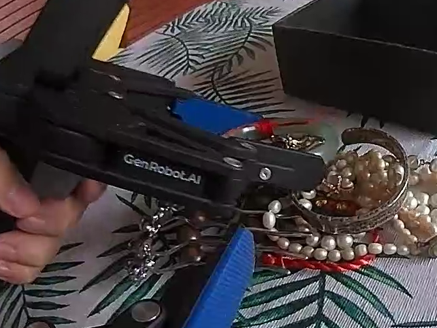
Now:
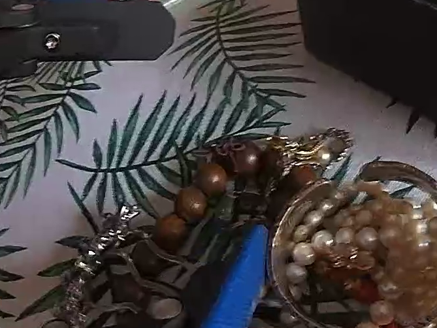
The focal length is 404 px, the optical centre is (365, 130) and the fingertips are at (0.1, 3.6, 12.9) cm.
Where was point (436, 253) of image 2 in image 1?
[389, 172]
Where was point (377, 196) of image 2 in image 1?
[350, 154]
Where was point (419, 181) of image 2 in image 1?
[374, 140]
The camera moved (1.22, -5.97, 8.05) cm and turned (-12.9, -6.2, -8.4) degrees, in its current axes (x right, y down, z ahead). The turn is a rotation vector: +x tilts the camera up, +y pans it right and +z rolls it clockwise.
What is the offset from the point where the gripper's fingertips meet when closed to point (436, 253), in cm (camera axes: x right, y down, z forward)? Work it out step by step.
Match in image 1: (389, 172)
Lens distortion: small
With the camera's turn undone = (389, 172) rotated by (12.9, 6.2, 8.4) degrees = (434, 87)
Shift in y = 87 - 253 = -166 px
Pixels from centre = 87 - 130 = -43 px
Depth = (focal length * move down - pixels from centre * move ahead) / shift = (404 * (-5.97) - (-43) * 8.05) / (-166) = (-2411.88 - (-346.15)) / (-166) = -2065.73 / (-166) = 12.4 cm
Right of the camera: about 2.3 cm
Down from the camera: about 4.0 cm
From the fingertips = (right, down, depth) - fingertips = (2.3, 4.0, 12.4) - (0.1, 3.6, 12.9) = (2.2, 0.4, -0.5) cm
Between the fingers? maybe
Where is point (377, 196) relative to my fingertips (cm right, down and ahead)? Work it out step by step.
Match in image 1: (350, 154)
Lens distortion: small
With the camera's turn undone = (350, 154) rotated by (12.9, 6.2, 8.4) degrees = (397, 63)
Shift in y = 63 - 196 = -133 px
Pixels from centre = 63 - 130 = -67 px
Depth = (focal length * move down - pixels from centre * move ahead) / shift = (404 * (-5.97) - (-67) * 8.05) / (-133) = (-2411.88 - (-539.35)) / (-133) = -1872.53 / (-133) = 14.1 cm
Right of the camera = (x - centre x) * depth / focal length = (377 - 365) * 14.1 / 404 = 0.4 cm
Down from the camera = (y - centre y) * depth / focal length = (196 - 130) * 14.1 / 404 = 2.3 cm
From the fingertips = (right, down, depth) - fingertips = (0.4, 2.3, 14.1) - (0.1, 3.6, 12.9) = (0.3, -1.3, 1.2) cm
Between the fingers? maybe
